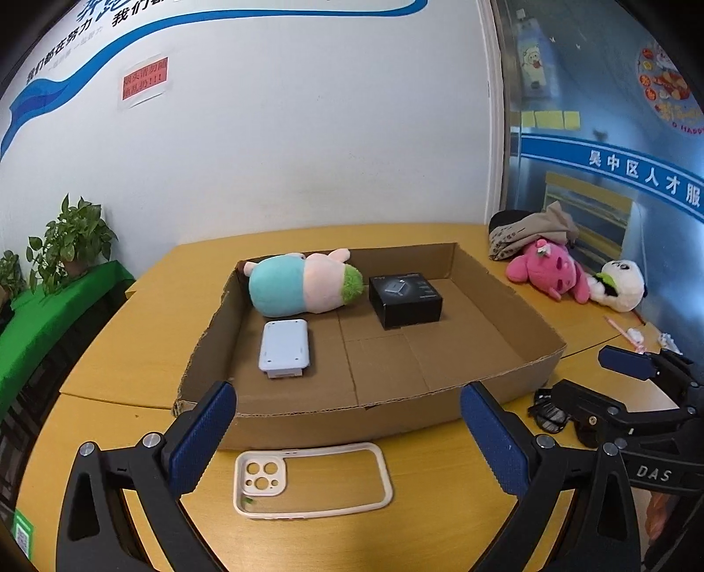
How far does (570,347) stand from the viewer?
1.190 feet

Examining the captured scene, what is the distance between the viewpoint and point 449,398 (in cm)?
23.2

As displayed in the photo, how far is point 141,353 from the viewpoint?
38.0cm

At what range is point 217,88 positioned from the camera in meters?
0.650

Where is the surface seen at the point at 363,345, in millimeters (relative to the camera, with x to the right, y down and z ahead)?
(23, 60, 397)

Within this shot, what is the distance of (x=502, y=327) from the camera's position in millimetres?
399

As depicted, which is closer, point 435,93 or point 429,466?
point 429,466

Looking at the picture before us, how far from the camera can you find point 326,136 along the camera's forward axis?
31.98 inches

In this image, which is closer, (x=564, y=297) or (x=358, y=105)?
(x=564, y=297)

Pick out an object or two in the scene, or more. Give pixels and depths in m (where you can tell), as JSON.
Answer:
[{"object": "pink plush", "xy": [546, 271], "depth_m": 0.489}, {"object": "shallow cardboard box", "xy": [506, 288], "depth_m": 0.383}, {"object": "black box", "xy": [405, 299], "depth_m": 0.414}, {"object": "cream phone case", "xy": [310, 480], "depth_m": 0.226}, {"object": "teal-pink-green plush", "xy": [304, 286], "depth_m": 0.417}, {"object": "panda plush", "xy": [616, 286]}]

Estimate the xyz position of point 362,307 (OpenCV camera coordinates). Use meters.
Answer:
(0.027, 0.006, 0.483)

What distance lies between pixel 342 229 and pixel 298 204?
0.188 m

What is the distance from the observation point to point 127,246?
2.912 feet

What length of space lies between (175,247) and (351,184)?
73.4 centimetres

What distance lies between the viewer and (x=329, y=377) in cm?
34.2

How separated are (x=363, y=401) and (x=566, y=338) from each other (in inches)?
15.83

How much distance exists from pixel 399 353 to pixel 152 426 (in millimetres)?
361

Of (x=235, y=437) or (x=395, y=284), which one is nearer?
(x=235, y=437)
